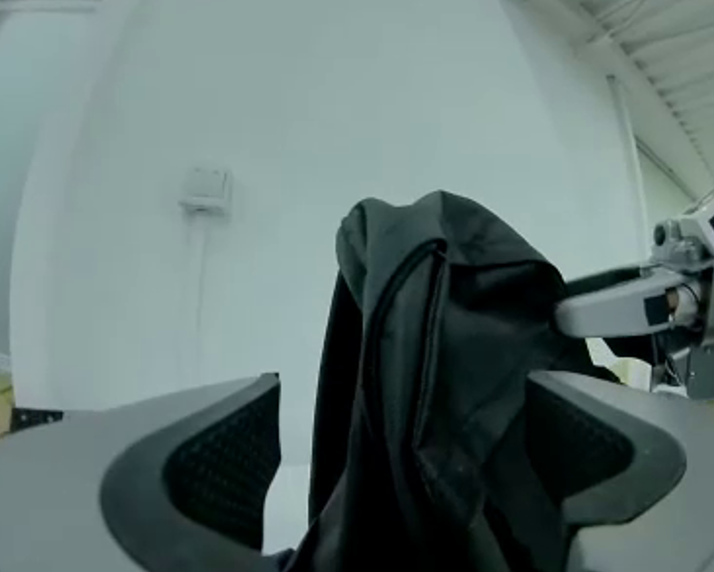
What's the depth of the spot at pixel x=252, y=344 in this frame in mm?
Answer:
603 mm
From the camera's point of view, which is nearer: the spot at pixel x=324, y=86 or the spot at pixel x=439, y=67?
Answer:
The spot at pixel x=324, y=86
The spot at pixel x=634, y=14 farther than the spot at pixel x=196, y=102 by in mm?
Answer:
283 mm
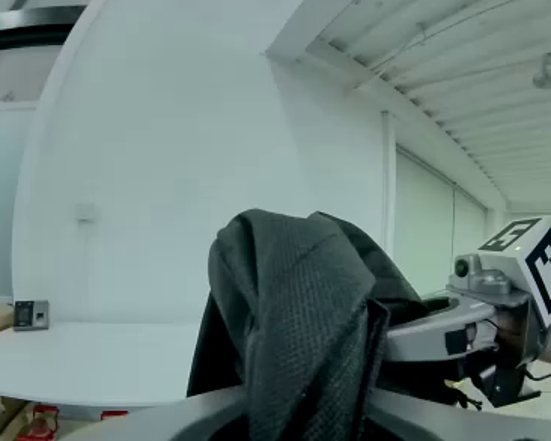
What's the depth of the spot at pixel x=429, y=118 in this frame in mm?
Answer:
2234 mm
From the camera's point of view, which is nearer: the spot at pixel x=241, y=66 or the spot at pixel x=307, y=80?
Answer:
The spot at pixel x=241, y=66
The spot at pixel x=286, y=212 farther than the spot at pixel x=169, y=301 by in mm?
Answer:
369 mm
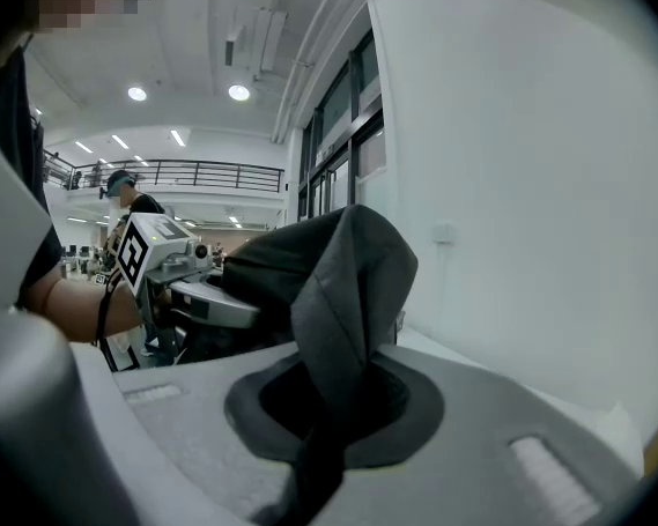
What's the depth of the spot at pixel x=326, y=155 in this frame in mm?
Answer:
2675 mm
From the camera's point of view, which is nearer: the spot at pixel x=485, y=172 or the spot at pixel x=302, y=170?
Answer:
The spot at pixel x=485, y=172
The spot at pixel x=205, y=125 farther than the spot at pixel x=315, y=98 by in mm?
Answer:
698 mm
